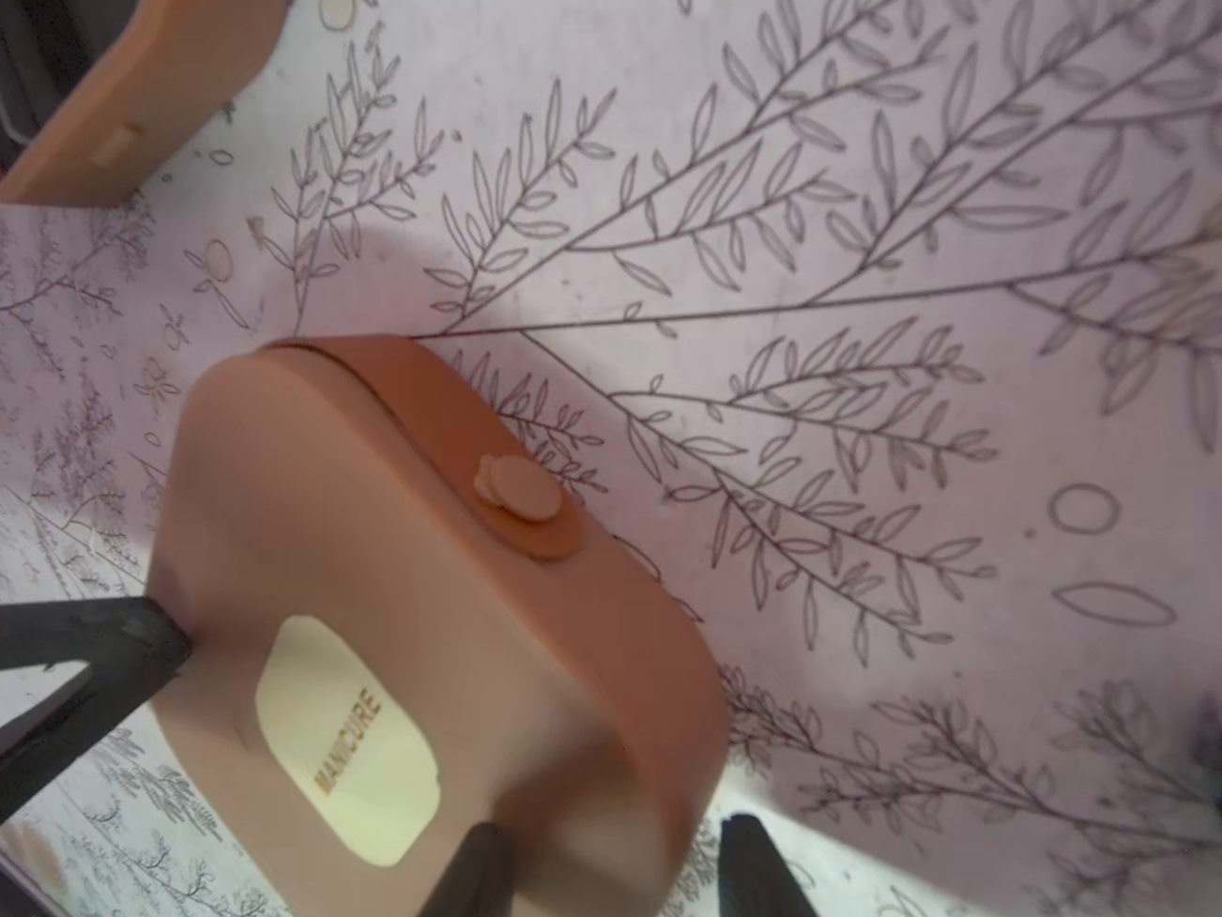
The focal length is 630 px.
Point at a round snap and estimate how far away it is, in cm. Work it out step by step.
Location: (516, 504)
Edges: (479, 468), (561, 504)
Apparent span = √((561 − 479)² + (504 − 468)²) = 90 px
True span ≈ 1.3 cm
Depth = focal length × true span ÷ apparent span = 630 × 1.3 ÷ 90 = 9.1 cm
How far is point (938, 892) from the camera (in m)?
0.095
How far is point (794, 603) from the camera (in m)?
0.093
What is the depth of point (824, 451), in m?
0.086
